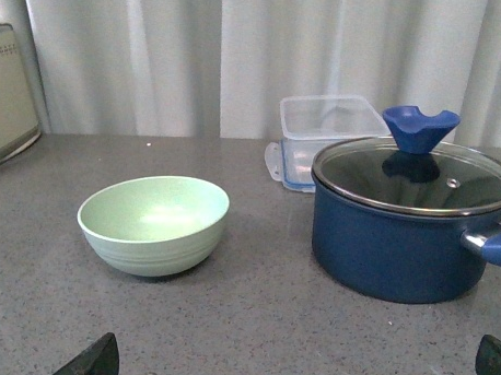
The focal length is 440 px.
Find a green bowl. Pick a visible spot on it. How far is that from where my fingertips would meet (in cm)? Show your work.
Where the fingertips would meet: pixel (287, 345), depth ≈ 10.0 cm
Green bowl: pixel (154, 226), depth ≈ 44.0 cm
Ahead = object depth − fingertip depth = 44.0 − 10.0 = 34.0 cm
Right of the fingertips ≈ -10.7 cm
Down from the fingertips ≈ -4.4 cm
Distance = √(ahead² + right² + down²) = √(34.0² + (-10.7)² + (-4.4)²) = 35.9 cm
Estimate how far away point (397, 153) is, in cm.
36.6
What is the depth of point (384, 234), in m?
0.33
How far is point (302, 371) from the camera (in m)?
0.29
